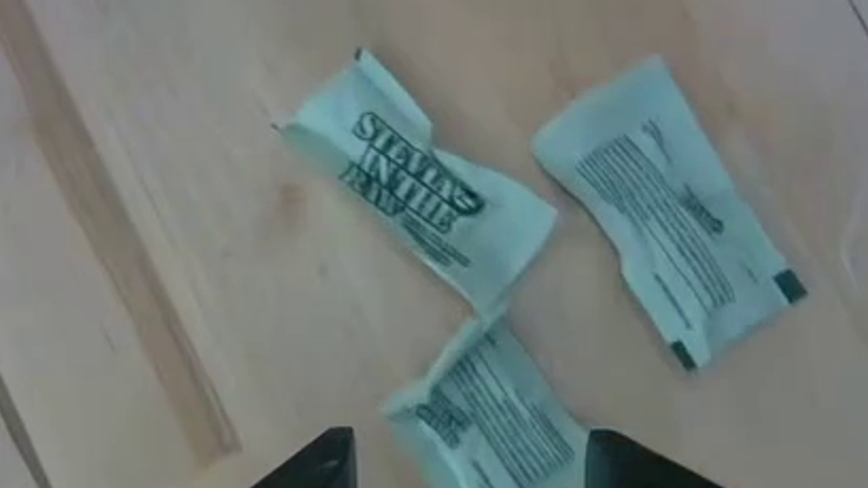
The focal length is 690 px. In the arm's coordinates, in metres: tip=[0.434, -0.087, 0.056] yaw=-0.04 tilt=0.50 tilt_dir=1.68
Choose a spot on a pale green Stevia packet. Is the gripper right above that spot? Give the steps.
Pale green Stevia packet: pixel (487, 429)
Where the gripper would land: (474, 455)
Gap right in the picture ≈ 0.003 m
Gap up in the picture ≈ 0.005 m
Picture right, in the arm's axes = (cos(yaw), sin(yaw)) = (cos(-0.04), sin(-0.04)) = (0.999, -0.040)
Picture up, in the arm's axes = (-sin(yaw), cos(yaw)) = (0.040, 0.999)
Move = gap right * picture right + gap up * picture up = 0.003 * (0.999, -0.040) + 0.005 * (0.040, 0.999) = (0.003, 0.005) m
Target = tip + move = (0.434, -0.087) + (0.003, 0.005) = (0.437, -0.082) m
Distance to move = sqrt(0.003^2 + 0.005^2) = 0.006 m
Lined up (within 0.02 m)? 0.006 < 0.02, so yes
